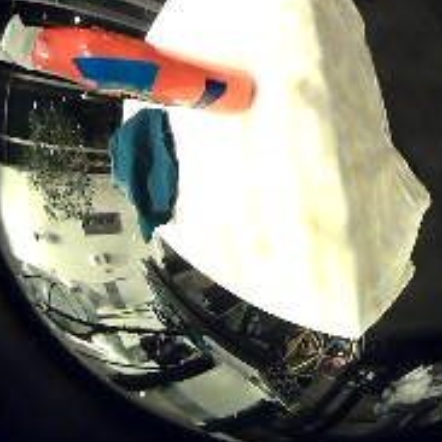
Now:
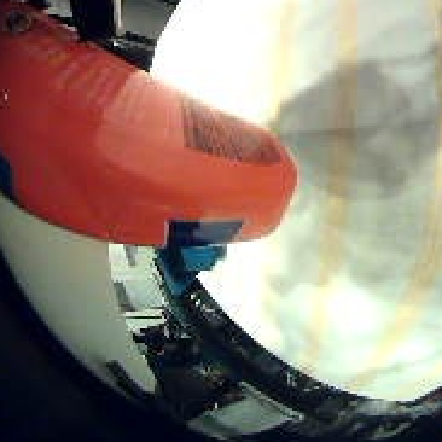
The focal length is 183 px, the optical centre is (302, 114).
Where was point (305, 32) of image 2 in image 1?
[201, 32]
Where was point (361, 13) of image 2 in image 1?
[219, 14]
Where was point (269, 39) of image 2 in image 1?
[188, 42]
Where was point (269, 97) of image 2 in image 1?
hidden
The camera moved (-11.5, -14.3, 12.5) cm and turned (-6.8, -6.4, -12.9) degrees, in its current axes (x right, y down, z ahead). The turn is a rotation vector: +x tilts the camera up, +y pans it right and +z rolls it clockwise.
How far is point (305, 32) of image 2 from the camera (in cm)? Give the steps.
In image 1: (201, 32)
Lens distortion: too large to triangulate
Depth by eye ≈ 16.4 cm
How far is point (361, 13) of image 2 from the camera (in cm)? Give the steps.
In image 1: (219, 14)
Lens distortion: too large to triangulate
Depth by eye ≈ 13.5 cm
